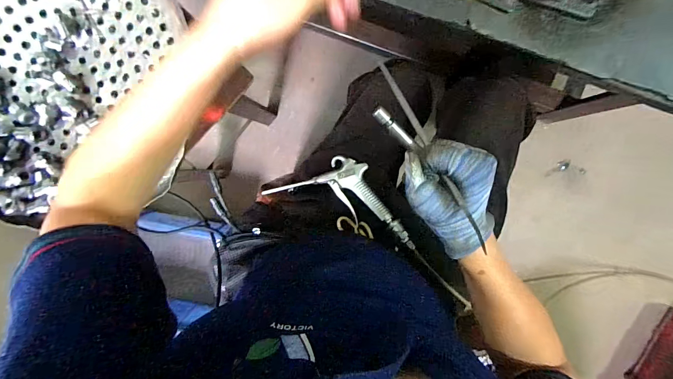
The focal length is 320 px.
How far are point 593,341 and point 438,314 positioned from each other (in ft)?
3.19

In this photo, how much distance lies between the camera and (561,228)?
0.99 metres

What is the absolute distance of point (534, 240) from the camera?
999 mm

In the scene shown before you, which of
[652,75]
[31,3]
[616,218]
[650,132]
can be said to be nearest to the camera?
[652,75]

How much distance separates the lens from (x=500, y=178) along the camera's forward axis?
477 millimetres

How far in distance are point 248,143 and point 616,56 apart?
2.715ft

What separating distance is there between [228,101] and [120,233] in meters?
0.36

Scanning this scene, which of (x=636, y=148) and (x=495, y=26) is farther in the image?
(x=636, y=148)

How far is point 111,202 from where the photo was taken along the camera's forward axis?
274 millimetres

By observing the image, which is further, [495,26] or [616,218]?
[616,218]

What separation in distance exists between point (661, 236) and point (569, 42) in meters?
0.90

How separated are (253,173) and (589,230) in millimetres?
1049

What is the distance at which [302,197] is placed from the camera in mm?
509

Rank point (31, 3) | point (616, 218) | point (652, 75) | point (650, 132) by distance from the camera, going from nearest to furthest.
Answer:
point (652, 75) < point (31, 3) < point (650, 132) < point (616, 218)

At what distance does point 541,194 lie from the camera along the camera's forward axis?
38.37 inches

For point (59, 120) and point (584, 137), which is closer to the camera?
point (59, 120)

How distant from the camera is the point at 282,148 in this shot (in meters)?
0.97

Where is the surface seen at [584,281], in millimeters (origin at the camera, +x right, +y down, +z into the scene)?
(793, 295, 1003)

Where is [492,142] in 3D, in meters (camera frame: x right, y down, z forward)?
(0.231, -0.068, 0.471)

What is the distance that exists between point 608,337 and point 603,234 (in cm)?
34.3

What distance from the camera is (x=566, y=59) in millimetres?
371

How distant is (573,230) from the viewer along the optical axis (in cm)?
98.1

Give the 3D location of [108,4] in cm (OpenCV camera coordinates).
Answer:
(-29.9, -24.2, 43.8)
